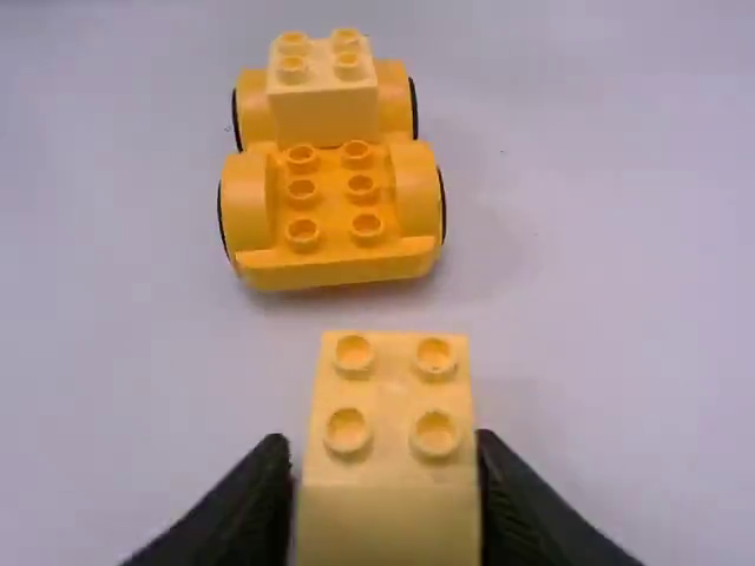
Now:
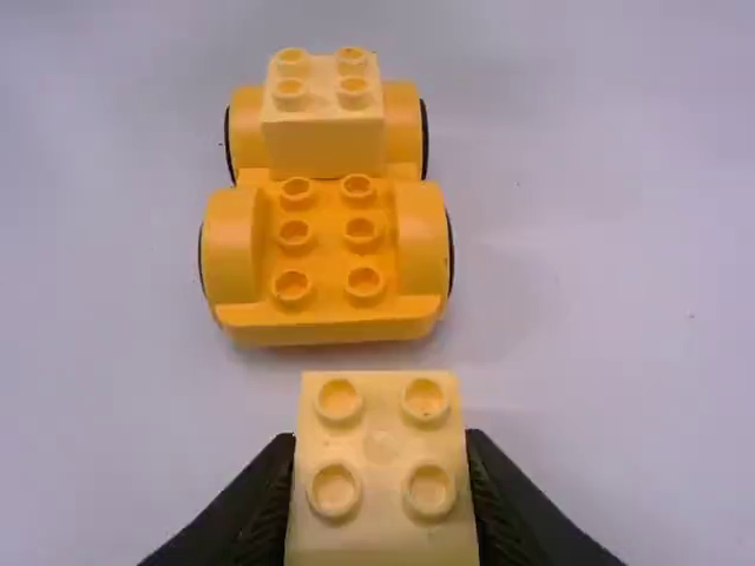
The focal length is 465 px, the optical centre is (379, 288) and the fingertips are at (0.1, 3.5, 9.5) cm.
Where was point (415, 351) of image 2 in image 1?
[416, 290]
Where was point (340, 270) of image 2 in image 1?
[345, 218]
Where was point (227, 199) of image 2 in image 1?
[240, 162]
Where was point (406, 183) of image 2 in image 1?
[399, 144]
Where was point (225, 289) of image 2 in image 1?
[244, 236]
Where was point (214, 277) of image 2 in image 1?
[233, 226]
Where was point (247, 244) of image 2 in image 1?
[261, 197]
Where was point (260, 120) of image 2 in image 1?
[265, 95]
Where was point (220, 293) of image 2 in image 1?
[239, 240]
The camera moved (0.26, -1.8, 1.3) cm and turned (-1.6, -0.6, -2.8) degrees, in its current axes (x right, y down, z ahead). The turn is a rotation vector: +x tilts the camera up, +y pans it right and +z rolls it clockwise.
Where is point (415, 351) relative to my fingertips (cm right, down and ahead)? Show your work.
Match in image 1: (416, 290)
Lens distortion: small
With the camera's turn undone = (416, 290) rotated by (1.6, 0.6, 2.8) degrees = (421, 279)
Disparity in y = 279 - 351 = -72 px
Pixels from centre = 279 - 288 = -9 px
Depth = (focal length · move down - pixels from centre · move ahead) / disparity = (465 · (-1.8) - (-9) · 1.3) / (-72) = (-837 - (-11.7)) / (-72) = -825.3 / (-72) = 11.5 cm
Right of the camera = (x - centre x) · depth / focal length = (415 - 379) · 11.5 / 465 = 0.9 cm
Down from the camera = (y - centre y) · depth / focal length = (351 - 288) · 11.5 / 465 = 1.6 cm
From the fingertips = (right, down, depth) - fingertips = (0.9, 1.6, 11.5) - (0.1, 3.5, 9.5) = (0.8, -1.9, 2.0) cm
Between the fingers? no
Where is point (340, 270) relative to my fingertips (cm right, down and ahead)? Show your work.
Match in image 1: (345, 218)
Lens distortion: small
With the camera's turn undone = (345, 218) rotated by (1.6, 0.6, 2.8) degrees = (354, 203)
Disparity in y = 203 - 270 = -67 px
Pixels from centre = 203 - 288 = -85 px
Depth = (focal length · move down - pixels from centre · move ahead) / disparity = (465 · (-1.8) - (-85) · 1.3) / (-67) = (-837 - (-110.5)) / (-67) = -726.5 / (-67) = 10.8 cm
Right of the camera = (x - centre x) · depth / focal length = (340 - 379) · 10.8 / 465 = -0.9 cm
Down from the camera = (y - centre y) · depth / focal length = (270 - 288) · 10.8 / 465 = -0.4 cm
From the fingertips = (right, down, depth) - fingertips = (-0.9, -0.4, 10.8) - (0.1, 3.5, 9.5) = (-1.0, -3.9, 1.3) cm
Between the fingers? no
